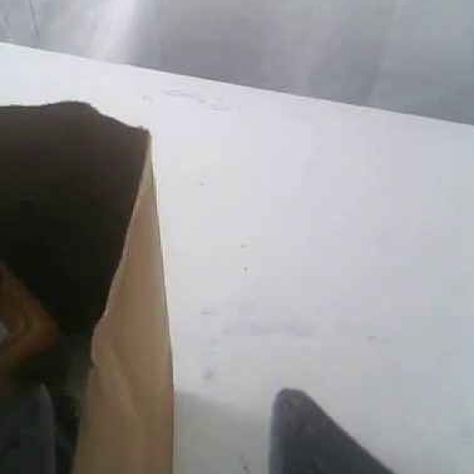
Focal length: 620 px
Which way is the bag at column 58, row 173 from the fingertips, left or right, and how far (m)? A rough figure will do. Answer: Approximately 0.04 meters left.
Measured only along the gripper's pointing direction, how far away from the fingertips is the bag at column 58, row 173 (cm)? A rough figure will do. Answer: Estimated 15 centimeters.
